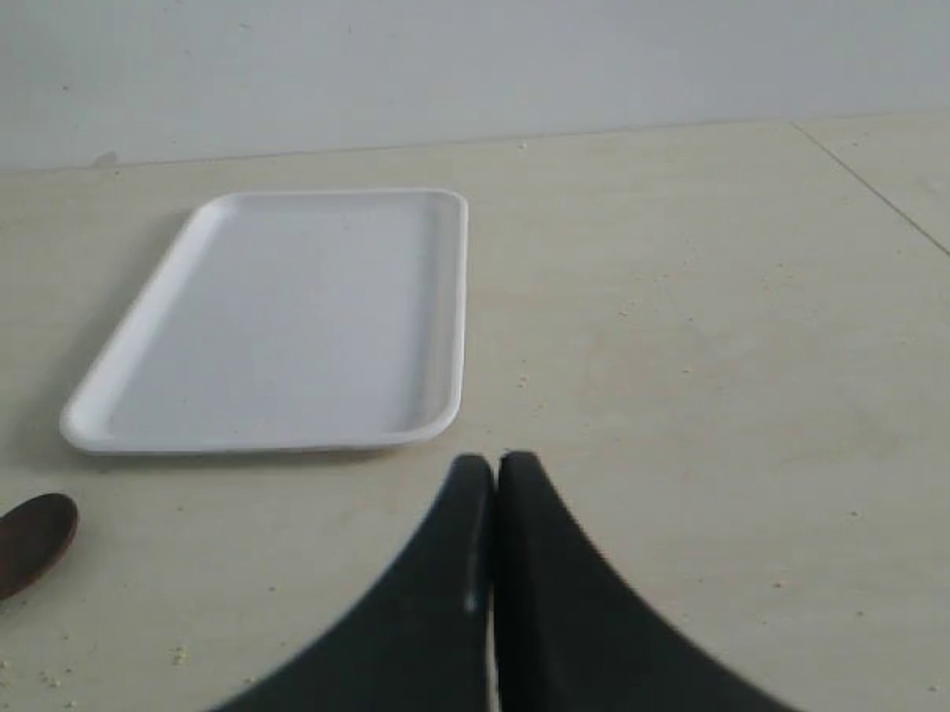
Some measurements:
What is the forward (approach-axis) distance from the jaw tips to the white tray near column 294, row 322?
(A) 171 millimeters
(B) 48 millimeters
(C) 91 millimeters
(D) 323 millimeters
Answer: (D)
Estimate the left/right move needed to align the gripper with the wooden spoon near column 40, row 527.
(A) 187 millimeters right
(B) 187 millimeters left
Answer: (B)
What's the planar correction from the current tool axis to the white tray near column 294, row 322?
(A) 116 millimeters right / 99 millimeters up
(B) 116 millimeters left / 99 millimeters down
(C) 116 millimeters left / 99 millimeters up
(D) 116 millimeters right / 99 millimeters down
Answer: (B)
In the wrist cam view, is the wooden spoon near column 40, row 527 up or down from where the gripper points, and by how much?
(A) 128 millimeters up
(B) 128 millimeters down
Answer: (B)
